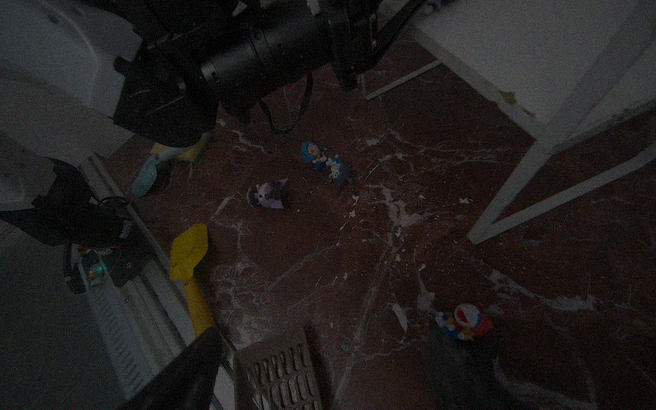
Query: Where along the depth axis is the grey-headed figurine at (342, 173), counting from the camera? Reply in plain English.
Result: The scene depth at the grey-headed figurine at (342, 173) is 13.1 inches.
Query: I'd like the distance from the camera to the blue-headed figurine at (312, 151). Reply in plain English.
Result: The distance between the camera and the blue-headed figurine at (312, 151) comes out to 14.4 inches.
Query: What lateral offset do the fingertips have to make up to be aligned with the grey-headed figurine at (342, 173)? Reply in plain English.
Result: Seen from the wrist camera, the grey-headed figurine at (342, 173) is offset from the fingertips by 1.4 inches right.
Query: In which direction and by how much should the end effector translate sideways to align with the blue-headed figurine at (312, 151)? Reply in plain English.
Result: Lining my fingers up with the blue-headed figurine at (312, 151) takes a sideways move of 0.3 inches left.
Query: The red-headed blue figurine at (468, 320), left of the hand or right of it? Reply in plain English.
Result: To center on the red-headed blue figurine at (468, 320), the arm must translate right.
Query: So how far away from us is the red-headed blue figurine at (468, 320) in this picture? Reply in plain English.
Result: The red-headed blue figurine at (468, 320) lies at roughly 8.5 inches from the camera.
